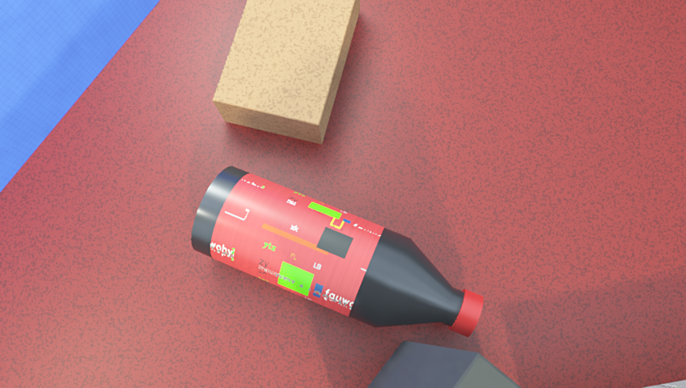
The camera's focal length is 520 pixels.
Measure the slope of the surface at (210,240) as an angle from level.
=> About 46°.
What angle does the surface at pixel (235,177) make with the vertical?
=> About 47°.
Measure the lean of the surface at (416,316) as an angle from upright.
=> About 35°.
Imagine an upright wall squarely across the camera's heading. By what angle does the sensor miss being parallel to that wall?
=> About 75°.
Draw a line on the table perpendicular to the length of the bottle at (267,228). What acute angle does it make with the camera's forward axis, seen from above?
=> About 23°.
